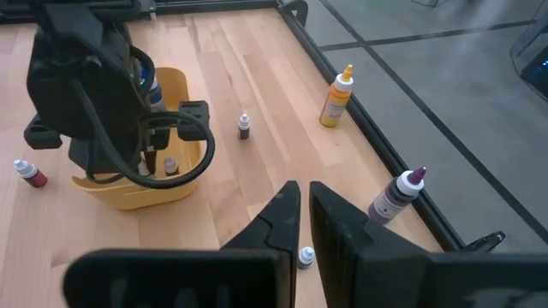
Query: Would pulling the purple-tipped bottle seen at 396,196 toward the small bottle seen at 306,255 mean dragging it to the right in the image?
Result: No.
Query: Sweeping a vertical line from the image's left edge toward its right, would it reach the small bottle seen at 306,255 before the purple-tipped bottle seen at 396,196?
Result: Yes.
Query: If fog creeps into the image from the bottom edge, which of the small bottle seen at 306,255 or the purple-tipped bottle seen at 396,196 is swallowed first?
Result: The small bottle.
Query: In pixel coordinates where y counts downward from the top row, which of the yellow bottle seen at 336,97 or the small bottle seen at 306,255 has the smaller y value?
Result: The yellow bottle.
